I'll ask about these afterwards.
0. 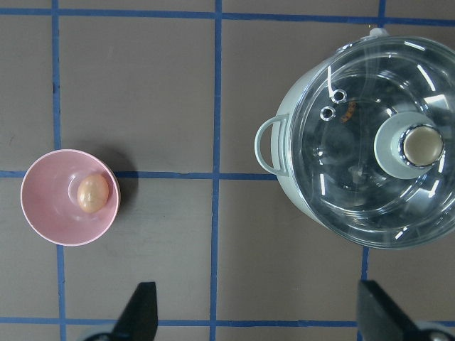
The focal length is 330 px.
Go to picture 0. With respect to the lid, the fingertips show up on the left side of the frame.
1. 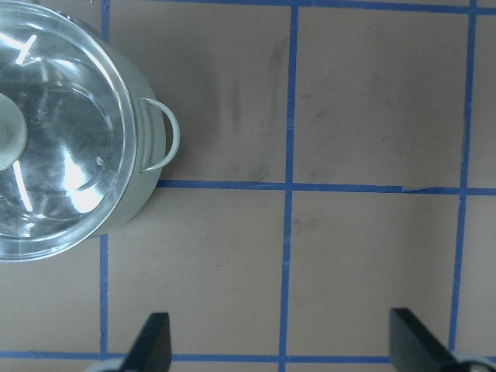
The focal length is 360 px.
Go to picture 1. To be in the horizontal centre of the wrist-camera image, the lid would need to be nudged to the right.
